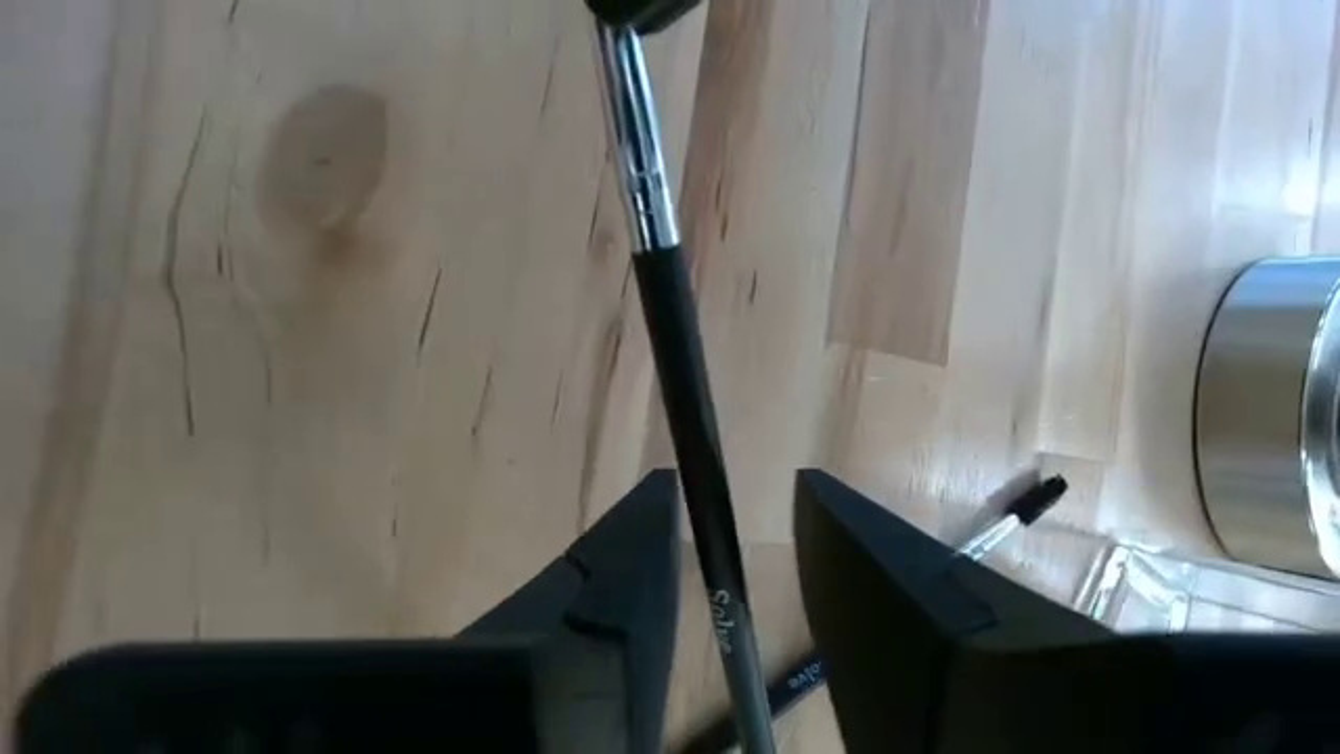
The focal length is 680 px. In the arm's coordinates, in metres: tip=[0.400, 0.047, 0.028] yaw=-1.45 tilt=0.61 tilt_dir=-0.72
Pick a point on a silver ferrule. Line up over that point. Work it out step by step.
Silver ferrule: pixel (631, 103)
Spot straight below the gripper: (654, 473)
Gap right in the picture ≈ -0.033 m
Gap up in the picture ≈ 0.046 m
Picture right, in the arm's axes = (cos(yaw), sin(yaw)) = (cos(-1.45), sin(-1.45)) = (0.121, -0.993)
Picture up, in the arm's axes = (-sin(yaw), cos(yaw)) = (0.993, 0.121)
Move = gap right * picture right + gap up * picture up = -0.033 * (0.121, -0.993) + 0.046 * (0.993, 0.121) = (0.042, 0.038) m
Target = tip + move = (0.400, 0.047) + (0.042, 0.038) = (0.442, 0.085) m
Distance to move = sqrt(0.042^2 + 0.038^2) = 0.057 m
Lined up already (within 0.02 m)? 0.057 >= 0.02, so no
